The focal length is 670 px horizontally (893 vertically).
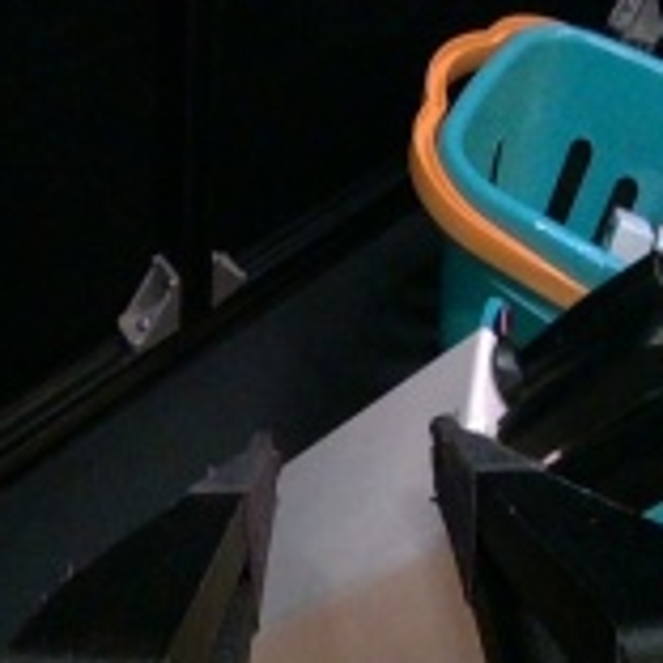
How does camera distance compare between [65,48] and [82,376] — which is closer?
[65,48]

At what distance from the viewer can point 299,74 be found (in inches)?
12.40

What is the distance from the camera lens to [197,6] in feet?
0.824

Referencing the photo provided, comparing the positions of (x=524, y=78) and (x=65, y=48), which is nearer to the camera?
(x=65, y=48)

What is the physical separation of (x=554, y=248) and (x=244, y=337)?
0.172 m

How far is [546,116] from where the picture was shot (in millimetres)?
335

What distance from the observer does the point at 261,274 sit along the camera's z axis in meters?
0.350

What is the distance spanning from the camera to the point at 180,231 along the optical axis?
11.94 inches

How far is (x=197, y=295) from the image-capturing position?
12.82 inches

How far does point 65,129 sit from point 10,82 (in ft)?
0.084

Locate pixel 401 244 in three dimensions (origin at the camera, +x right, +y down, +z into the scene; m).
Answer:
(0.042, -0.040, 0.407)

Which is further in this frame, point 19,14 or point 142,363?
point 142,363

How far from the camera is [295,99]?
0.322m

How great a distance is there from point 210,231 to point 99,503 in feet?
0.345

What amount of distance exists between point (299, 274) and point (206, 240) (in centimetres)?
7.2

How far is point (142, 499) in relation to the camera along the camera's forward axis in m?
0.287

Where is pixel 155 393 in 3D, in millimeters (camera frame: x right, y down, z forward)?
(-85, 22, 318)

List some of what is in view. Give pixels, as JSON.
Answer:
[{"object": "wooden block", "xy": [371, 635]}]
